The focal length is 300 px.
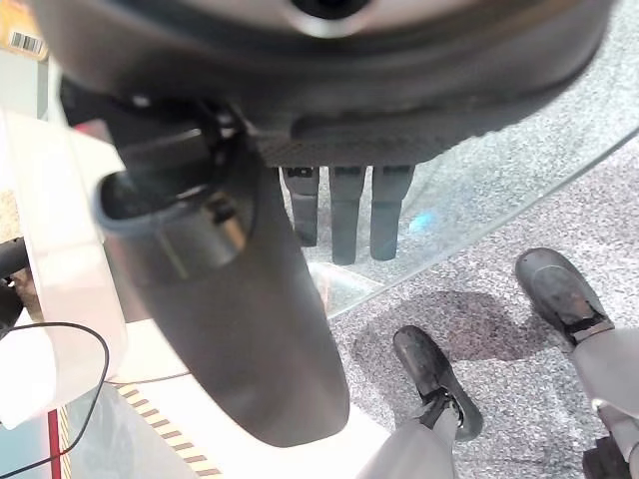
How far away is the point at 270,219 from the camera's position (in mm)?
71

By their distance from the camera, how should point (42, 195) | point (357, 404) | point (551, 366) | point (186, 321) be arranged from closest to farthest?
point (186, 321) < point (42, 195) < point (551, 366) < point (357, 404)

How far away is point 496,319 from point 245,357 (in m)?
0.56

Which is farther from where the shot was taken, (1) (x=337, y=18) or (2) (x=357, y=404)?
(2) (x=357, y=404)

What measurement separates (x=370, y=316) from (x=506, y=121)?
0.59m

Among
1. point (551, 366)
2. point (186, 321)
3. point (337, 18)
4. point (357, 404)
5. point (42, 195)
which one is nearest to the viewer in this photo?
point (337, 18)

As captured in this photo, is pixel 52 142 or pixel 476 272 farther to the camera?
pixel 476 272

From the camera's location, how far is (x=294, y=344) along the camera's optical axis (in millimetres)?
86

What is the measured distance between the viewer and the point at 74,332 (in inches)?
11.67

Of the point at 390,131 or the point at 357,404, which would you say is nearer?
the point at 390,131

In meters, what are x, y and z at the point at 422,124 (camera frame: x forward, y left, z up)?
(0.060, -0.020, 0.024)

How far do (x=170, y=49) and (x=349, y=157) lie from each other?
0.04 m

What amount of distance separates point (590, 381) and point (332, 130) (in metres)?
0.46

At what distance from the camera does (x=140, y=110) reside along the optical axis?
55mm

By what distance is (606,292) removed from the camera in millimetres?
465

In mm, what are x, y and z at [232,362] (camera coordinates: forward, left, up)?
(81, 23, -31)

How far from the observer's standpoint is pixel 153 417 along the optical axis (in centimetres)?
104.8

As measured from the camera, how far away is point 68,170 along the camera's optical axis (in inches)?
14.82

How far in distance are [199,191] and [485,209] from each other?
563 mm

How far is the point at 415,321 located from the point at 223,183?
58.7cm

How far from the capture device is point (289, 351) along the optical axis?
86mm

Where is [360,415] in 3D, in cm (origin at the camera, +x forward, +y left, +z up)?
(63.7, -8.8, -35.3)

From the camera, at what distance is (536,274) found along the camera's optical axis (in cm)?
49.3
